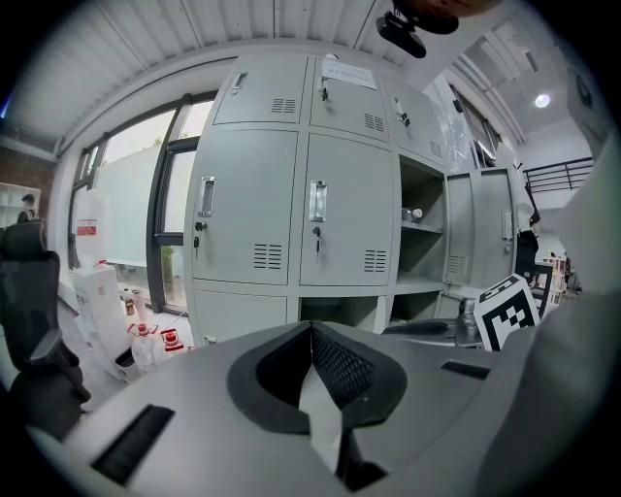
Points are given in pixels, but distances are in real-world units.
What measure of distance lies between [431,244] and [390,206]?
36.0cm

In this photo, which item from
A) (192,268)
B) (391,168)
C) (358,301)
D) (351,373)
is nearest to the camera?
(351,373)

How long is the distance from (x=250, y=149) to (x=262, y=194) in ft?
0.451

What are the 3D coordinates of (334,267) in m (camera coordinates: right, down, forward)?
(0.064, 0.046, 0.376)

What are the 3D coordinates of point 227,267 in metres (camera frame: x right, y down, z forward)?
(-0.209, 0.045, 0.342)

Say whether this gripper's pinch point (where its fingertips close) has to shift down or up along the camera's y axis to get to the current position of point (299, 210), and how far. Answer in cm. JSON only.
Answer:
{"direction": "up", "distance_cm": 15.2}

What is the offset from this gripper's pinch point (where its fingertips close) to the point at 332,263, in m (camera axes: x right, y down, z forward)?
(0.050, -0.018, 0.265)

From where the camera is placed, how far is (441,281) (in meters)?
0.436

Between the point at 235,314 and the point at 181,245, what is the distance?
1.113 meters

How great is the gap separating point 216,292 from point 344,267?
347 mm

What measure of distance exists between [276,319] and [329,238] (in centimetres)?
25.8

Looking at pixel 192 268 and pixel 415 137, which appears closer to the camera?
pixel 192 268

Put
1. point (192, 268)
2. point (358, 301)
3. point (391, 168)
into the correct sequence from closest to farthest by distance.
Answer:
point (192, 268) < point (391, 168) < point (358, 301)

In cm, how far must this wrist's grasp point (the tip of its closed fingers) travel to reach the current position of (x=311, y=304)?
72.6

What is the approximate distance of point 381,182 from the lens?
38.0 centimetres

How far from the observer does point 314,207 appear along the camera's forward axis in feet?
1.182

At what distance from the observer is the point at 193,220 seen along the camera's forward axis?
0.321m

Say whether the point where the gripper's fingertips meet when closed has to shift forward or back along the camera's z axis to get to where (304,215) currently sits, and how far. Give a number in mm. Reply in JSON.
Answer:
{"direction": "forward", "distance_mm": 249}

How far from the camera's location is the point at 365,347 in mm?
69

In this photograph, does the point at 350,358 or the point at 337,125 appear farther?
the point at 337,125

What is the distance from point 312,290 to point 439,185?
2.229 feet

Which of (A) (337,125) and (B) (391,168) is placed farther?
(B) (391,168)

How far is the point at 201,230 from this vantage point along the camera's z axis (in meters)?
0.313

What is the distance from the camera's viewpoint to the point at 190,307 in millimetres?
332

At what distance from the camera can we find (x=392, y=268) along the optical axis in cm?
39.9

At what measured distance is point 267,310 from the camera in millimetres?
361

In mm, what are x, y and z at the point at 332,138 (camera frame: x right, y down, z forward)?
(64, -317, 354)
